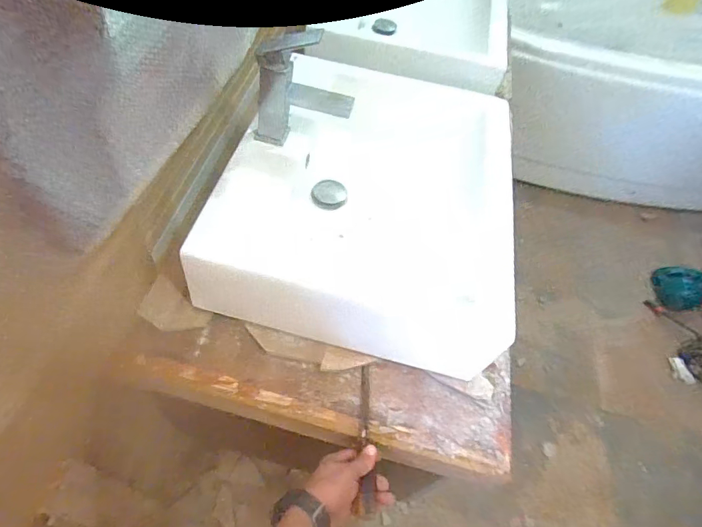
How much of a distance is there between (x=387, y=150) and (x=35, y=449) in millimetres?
740

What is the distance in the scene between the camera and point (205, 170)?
84.3 cm

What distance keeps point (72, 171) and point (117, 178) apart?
0.245 feet

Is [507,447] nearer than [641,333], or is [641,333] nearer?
[507,447]

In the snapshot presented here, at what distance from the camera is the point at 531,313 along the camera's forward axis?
5.370 ft

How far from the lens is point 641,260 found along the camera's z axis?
1.899 metres

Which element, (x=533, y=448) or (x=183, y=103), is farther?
(x=533, y=448)

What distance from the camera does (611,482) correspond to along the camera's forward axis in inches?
57.56

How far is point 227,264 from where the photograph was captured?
0.634 metres

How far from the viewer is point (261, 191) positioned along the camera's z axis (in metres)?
0.720

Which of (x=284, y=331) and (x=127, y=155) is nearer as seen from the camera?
(x=127, y=155)

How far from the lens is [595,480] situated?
1450 mm

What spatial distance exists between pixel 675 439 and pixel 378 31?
5.356ft

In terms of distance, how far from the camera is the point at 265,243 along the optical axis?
2.279ft

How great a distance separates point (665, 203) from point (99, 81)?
2.258 m

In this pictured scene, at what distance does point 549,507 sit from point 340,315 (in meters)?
1.120

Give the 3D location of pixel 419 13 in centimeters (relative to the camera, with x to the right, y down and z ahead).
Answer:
(18.3, -68.8, 122.3)

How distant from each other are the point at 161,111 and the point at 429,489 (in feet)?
4.146

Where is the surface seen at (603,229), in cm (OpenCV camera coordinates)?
(102.6, -14.1, 190.8)

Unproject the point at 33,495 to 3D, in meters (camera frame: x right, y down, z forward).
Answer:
(-0.406, 0.296, 0.512)

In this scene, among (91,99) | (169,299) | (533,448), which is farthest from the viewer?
(533,448)

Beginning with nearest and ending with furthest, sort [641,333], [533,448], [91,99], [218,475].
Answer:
[91,99] < [218,475] < [533,448] < [641,333]

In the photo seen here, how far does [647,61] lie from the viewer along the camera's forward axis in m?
1.875
